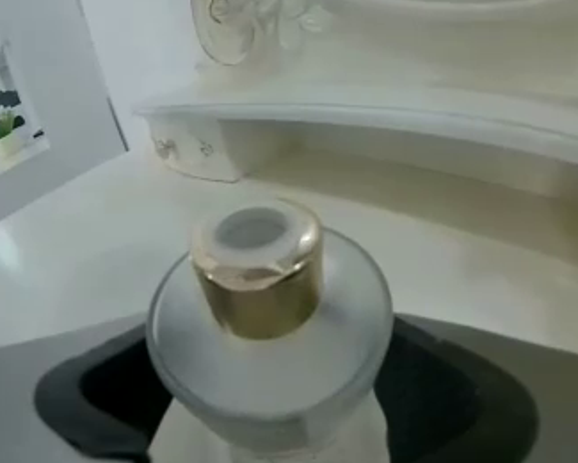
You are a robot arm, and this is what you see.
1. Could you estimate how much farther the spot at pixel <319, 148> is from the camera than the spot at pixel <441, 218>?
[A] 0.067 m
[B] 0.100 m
[B]
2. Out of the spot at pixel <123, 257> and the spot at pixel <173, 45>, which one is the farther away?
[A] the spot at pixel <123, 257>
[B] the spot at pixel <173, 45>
[B]
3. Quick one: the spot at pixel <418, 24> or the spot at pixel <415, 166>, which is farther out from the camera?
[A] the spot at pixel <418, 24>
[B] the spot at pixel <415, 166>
[B]
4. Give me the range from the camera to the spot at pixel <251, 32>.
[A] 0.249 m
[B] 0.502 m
[A]
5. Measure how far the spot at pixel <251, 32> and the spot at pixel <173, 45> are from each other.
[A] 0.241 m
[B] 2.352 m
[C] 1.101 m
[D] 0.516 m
[A]
